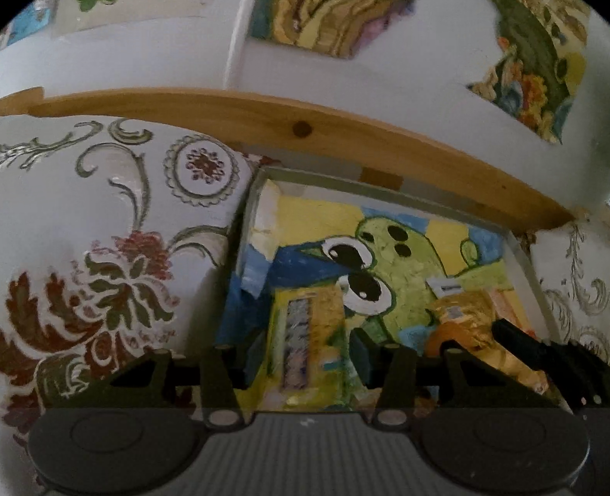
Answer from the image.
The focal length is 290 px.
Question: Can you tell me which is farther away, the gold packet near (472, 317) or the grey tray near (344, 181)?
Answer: the grey tray

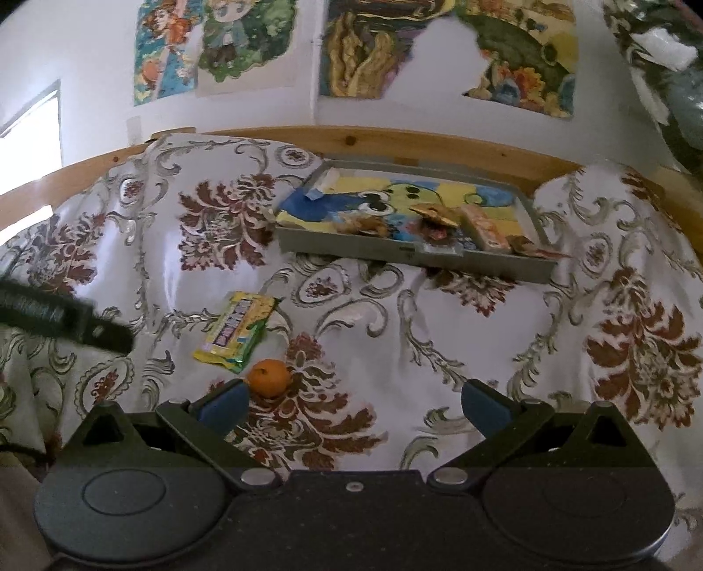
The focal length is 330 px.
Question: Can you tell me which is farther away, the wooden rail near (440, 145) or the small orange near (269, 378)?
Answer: the wooden rail

